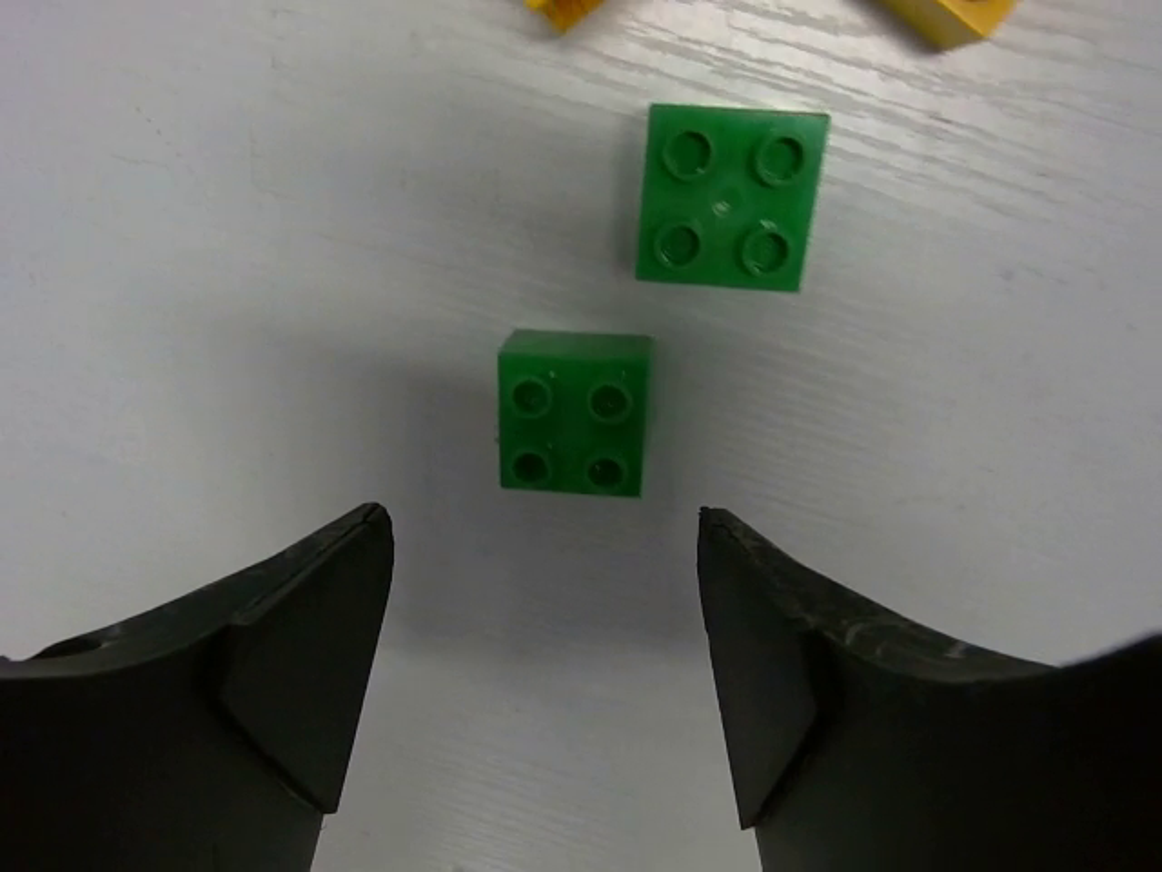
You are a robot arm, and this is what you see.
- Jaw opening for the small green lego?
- That'd be about 0.031 m.
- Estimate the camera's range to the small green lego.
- 0.149 m, roughly.
